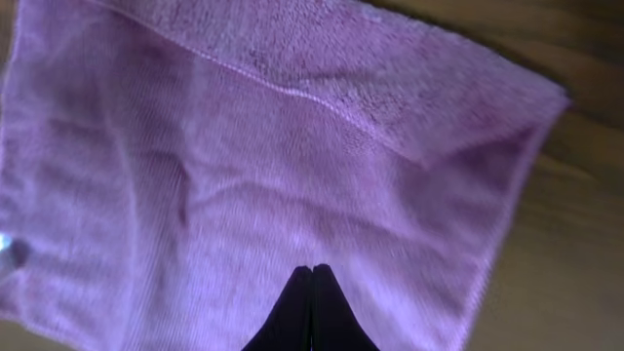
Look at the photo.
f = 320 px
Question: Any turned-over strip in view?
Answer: Yes.

